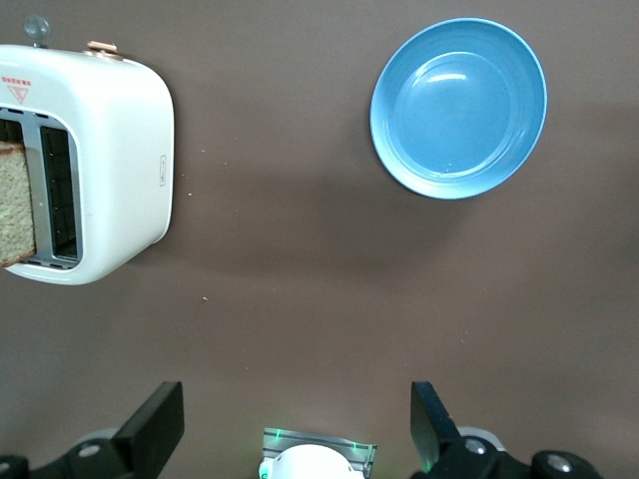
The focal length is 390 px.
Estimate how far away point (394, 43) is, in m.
0.443
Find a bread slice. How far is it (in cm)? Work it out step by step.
Location: (16, 212)
Edges: (17, 143), (17, 261)
Size in the image = 261 − 143 = 118 px
Physical size ≈ 11.1 cm
Depth = focal length × physical size / size in the image = 390 × 11.1 / 118 = 36.7 cm
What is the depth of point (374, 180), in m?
0.500
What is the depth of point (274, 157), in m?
0.497
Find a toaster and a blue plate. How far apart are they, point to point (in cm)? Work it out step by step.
Toaster: at (90, 114), depth ≈ 33.3 cm
Blue plate: at (457, 107), depth ≈ 45.8 cm
Gap in the image plane ≈ 36.6 cm
Depth gap = 45.8 − 33.3 = 12.5 cm
Distance = √(gap in the image plane² + depth gap²) = √(36.6² + 12.5²) = 38.7 cm
